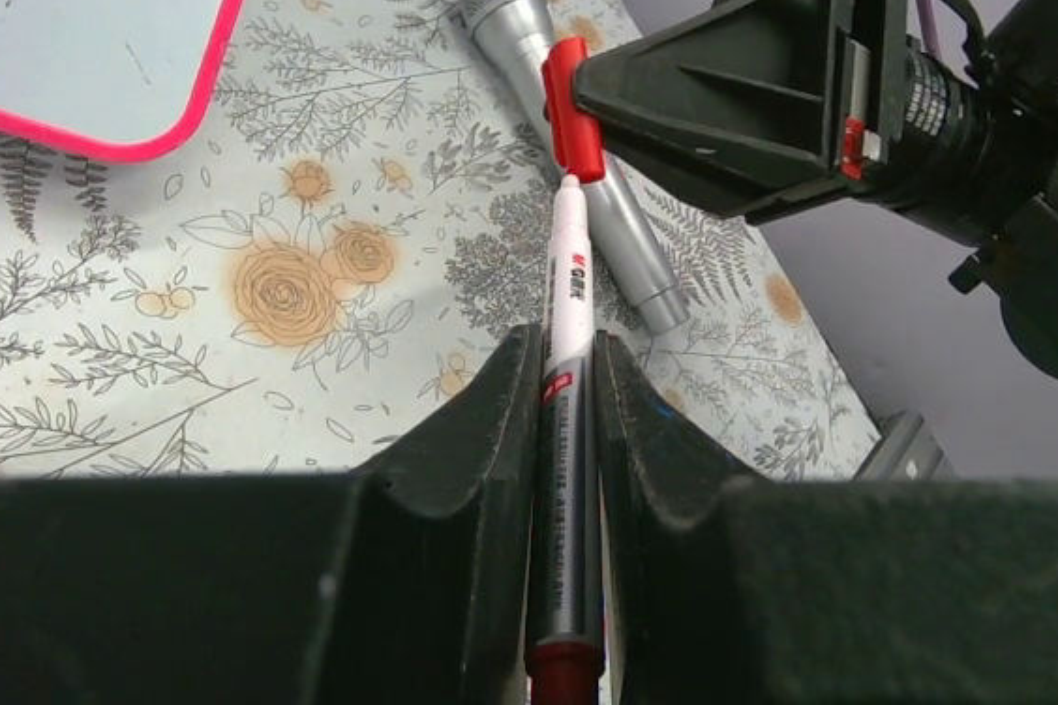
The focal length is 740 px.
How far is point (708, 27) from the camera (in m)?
0.229
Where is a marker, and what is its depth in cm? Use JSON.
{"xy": [563, 625], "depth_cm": 8.9}
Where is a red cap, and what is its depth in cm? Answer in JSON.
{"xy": [576, 132], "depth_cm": 21.0}
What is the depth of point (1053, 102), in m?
0.260
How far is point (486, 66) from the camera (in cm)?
43.2
